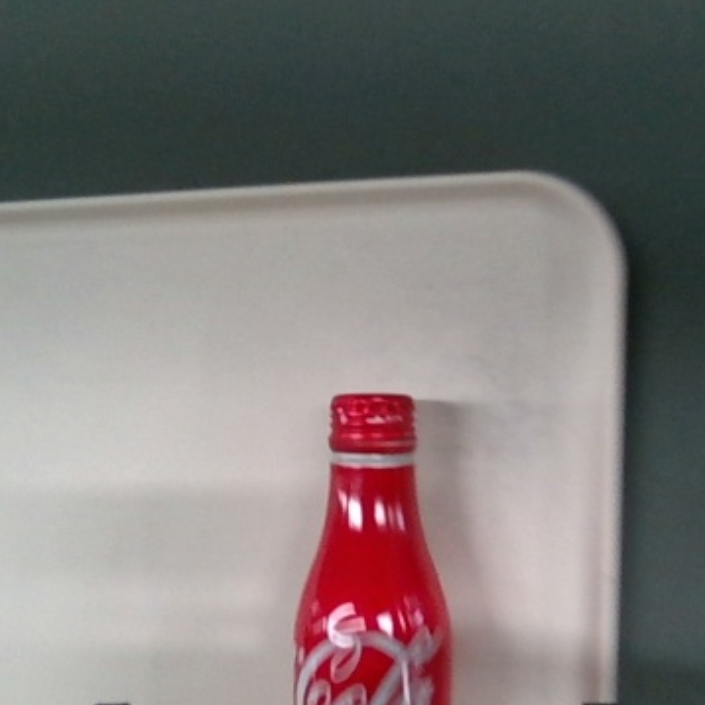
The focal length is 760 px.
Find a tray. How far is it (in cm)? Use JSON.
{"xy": [56, 479], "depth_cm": 32.0}
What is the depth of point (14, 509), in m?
0.324
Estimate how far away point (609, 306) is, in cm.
27.3
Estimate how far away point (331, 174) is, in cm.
29.1
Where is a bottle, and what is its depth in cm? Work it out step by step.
Location: (373, 672)
Edge pixels: (296, 661), (451, 661)
Apparent size = 451 − 296 = 155 px
Actual size ≈ 5.2 cm
Distance = focal length × actual size ÷ apparent size = 760 × 5.2 ÷ 155 = 25.5 cm
